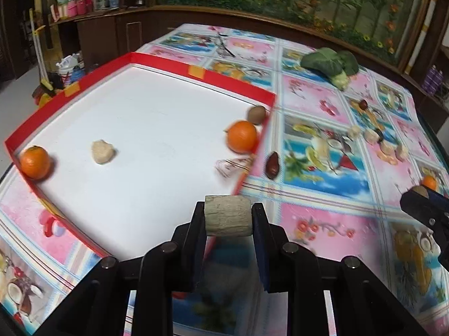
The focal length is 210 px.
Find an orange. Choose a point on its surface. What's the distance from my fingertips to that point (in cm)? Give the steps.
Where the fingertips would meet: pixel (229, 208), depth ~ 13.1 cm
Orange: pixel (242, 136), depth ~ 19.5 cm
Forward = object depth - fingertip depth = 19.5 - 13.1 = 6.4 cm
Right of the fingertips ~ 1.2 cm
Down from the fingertips ~ -5.3 cm
Total distance = sqrt(forward**2 + right**2 + down**2) = sqrt(6.4**2 + 1.2**2 + (-5.3)**2) = 8.4 cm
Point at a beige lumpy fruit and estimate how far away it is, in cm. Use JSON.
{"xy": [102, 151], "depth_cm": 16.4}
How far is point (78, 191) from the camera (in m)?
0.145
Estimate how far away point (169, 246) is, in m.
0.073
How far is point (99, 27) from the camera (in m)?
0.980
